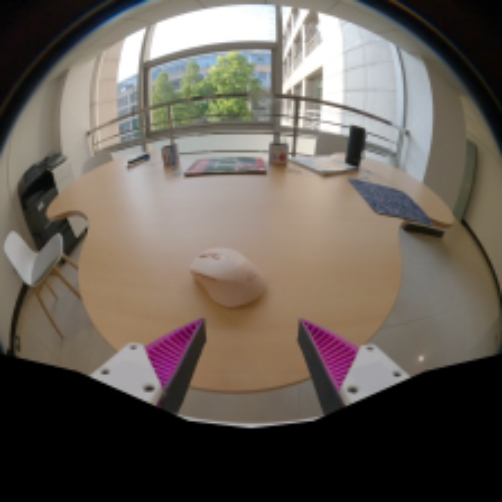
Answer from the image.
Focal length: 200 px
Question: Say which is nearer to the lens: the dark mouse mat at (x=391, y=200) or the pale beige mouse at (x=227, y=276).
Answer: the pale beige mouse

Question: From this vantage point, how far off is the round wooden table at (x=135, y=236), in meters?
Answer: 0.352 m

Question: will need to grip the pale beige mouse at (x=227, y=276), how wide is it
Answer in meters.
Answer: 0.090 m

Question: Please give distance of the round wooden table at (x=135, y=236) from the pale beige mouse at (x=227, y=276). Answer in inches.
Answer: 9.8 in

